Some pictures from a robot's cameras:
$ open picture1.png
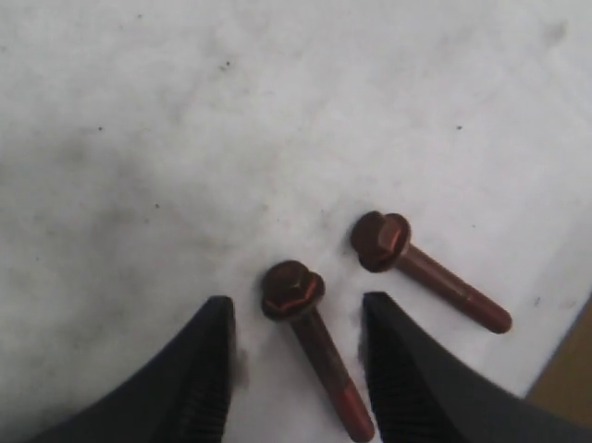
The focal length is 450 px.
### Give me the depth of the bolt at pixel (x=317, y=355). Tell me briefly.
I'd estimate 146 millimetres.

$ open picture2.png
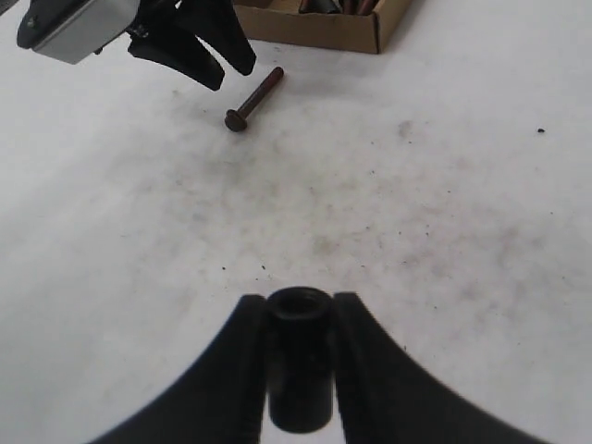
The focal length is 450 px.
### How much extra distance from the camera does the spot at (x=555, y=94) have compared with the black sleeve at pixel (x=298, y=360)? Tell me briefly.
About 205 millimetres further away.

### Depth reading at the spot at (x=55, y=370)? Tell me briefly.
Somewhere near 306 millimetres.

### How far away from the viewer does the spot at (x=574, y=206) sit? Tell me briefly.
Estimated at 268 millimetres.

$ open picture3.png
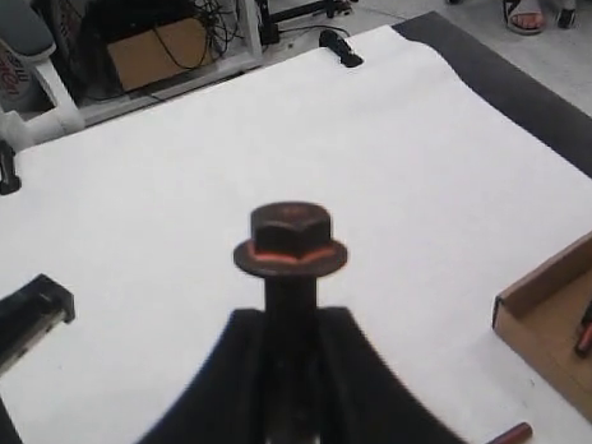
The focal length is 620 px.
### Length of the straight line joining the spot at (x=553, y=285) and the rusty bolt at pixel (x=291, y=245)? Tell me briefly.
Estimated: 426 millimetres.

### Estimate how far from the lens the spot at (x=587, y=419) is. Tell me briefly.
About 428 millimetres from the camera.

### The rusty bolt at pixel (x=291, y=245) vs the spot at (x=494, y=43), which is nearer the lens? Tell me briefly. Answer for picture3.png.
The rusty bolt at pixel (x=291, y=245) is nearer the lens.

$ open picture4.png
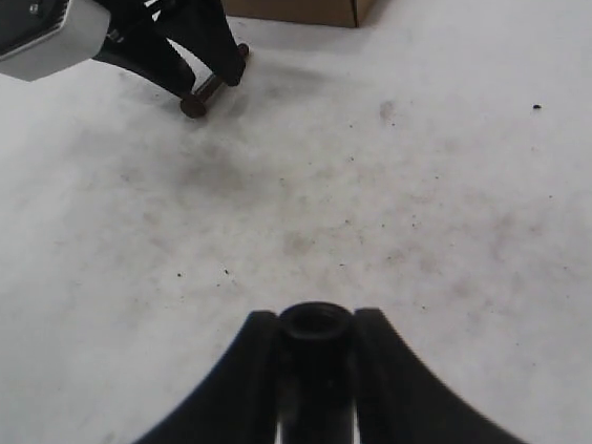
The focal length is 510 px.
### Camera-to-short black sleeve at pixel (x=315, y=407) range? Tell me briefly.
Roughly 112 millimetres from the viewpoint.

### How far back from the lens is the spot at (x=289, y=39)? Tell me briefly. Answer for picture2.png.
It's 420 millimetres away.

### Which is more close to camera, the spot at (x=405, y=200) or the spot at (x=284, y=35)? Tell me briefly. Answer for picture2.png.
The spot at (x=405, y=200).

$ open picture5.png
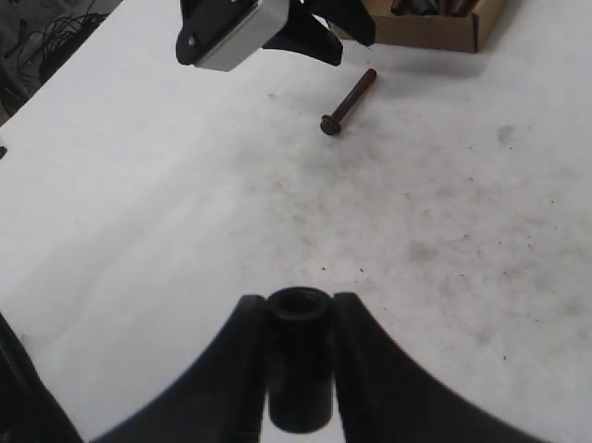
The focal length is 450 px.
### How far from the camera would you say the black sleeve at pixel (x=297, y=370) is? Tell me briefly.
Looks like 111 millimetres.

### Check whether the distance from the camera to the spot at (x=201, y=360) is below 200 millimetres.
yes

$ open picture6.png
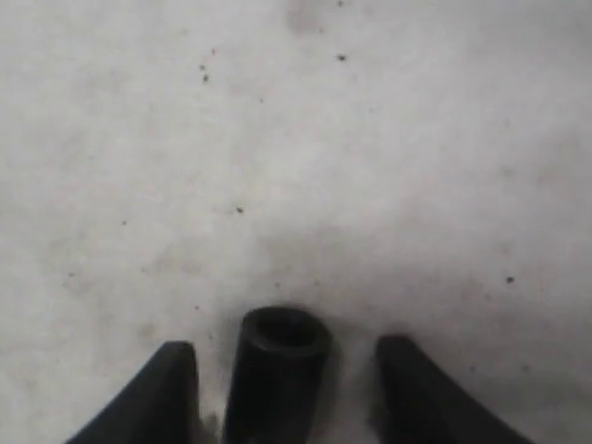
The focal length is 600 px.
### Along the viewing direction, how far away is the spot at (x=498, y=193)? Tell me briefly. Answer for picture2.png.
The spot at (x=498, y=193) sits about 286 millimetres away.

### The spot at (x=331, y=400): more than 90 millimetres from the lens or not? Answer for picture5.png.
yes

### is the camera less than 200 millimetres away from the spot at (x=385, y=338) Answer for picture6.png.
yes

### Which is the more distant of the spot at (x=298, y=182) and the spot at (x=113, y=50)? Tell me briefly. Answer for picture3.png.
Looks like the spot at (x=113, y=50).

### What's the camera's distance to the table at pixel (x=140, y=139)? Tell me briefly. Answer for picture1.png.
It's 125 millimetres away.

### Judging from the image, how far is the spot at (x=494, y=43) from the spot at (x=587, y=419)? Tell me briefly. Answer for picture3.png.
It's about 1829 millimetres.

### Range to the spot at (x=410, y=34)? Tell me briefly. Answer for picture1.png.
140 millimetres.

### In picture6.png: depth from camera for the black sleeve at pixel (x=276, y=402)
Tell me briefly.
Looks like 117 millimetres.

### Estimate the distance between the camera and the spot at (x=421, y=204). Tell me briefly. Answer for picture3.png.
573 millimetres or so.

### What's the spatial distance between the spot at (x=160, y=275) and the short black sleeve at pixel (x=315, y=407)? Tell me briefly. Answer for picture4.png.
roughly 213 millimetres

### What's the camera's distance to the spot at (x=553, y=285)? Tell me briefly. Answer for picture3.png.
Roughly 483 millimetres.

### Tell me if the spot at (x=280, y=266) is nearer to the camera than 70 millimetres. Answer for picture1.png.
no

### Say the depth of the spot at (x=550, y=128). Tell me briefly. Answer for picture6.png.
The spot at (x=550, y=128) sits about 104 millimetres away.

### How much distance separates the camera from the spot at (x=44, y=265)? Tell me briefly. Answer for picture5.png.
Depth: 472 millimetres.

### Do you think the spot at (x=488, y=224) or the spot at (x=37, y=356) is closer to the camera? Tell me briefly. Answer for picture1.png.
Should be the spot at (x=37, y=356).

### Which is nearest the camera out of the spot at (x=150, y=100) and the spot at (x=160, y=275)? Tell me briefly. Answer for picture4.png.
The spot at (x=160, y=275).

